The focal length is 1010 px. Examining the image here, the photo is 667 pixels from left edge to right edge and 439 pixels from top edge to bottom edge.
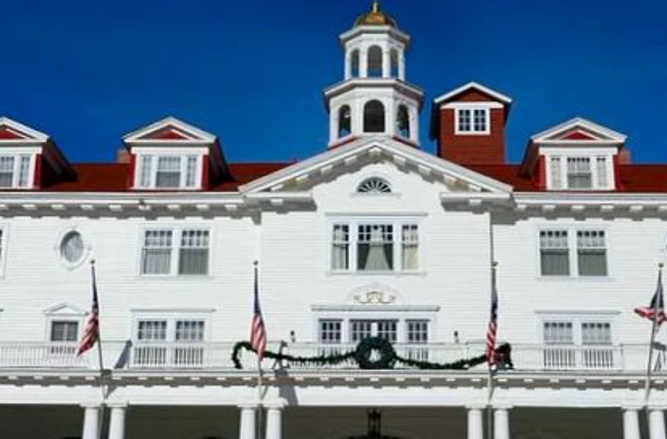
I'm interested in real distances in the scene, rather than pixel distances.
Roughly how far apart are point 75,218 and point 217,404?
942 cm

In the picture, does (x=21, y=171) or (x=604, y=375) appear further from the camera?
(x=21, y=171)

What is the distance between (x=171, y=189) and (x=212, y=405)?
331 inches

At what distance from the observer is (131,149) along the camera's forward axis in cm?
3529

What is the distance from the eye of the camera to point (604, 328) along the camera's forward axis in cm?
3244

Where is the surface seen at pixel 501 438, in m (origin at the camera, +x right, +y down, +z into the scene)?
(4.70, 6.12, 27.86)

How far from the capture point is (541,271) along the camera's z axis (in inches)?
1300

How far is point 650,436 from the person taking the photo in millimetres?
29298

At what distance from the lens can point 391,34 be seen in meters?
42.0

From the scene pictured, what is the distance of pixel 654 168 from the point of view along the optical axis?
126ft

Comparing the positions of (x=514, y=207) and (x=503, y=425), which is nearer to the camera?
(x=503, y=425)

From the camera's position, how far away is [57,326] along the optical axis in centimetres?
3321

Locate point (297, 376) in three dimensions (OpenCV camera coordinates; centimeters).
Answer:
(-101, 447, 2841)

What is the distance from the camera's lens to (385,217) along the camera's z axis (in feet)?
108

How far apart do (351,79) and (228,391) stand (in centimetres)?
1677

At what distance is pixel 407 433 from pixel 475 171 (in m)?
9.57

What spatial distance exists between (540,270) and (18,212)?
693 inches

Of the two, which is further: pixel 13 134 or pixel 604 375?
pixel 13 134

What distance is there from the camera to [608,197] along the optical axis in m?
33.1

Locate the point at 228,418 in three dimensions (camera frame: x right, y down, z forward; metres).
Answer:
(-3.33, 6.33, 31.75)

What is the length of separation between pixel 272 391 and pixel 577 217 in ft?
39.9
